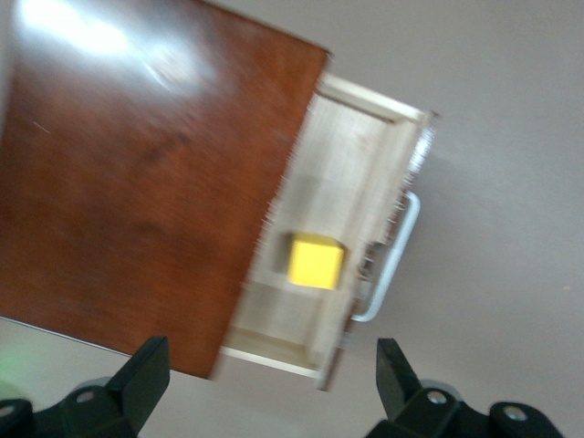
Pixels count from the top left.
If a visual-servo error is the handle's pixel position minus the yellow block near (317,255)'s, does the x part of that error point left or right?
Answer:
Right.
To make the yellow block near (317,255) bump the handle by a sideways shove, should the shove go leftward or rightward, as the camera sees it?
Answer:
Rightward.
